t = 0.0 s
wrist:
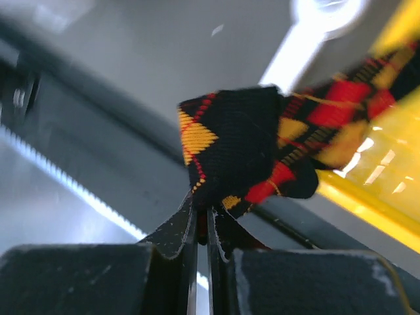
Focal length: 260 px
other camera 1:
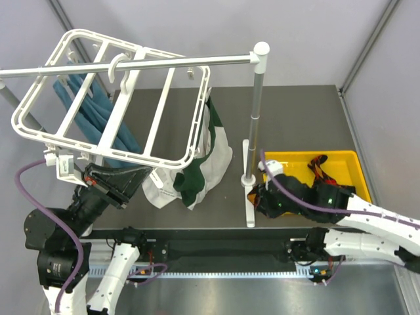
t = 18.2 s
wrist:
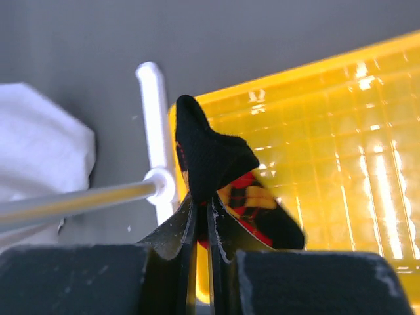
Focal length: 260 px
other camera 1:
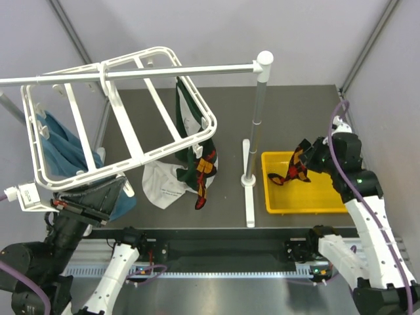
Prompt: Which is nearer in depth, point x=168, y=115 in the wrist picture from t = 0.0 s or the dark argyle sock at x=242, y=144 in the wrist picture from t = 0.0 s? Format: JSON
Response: {"estimate": "dark argyle sock at x=242, y=144 in the wrist picture from t = 0.0 s"}

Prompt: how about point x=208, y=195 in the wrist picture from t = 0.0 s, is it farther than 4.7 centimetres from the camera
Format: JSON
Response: {"estimate": true}

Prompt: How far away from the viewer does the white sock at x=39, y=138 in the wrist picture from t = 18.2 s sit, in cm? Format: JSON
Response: {"estimate_cm": 38.1}

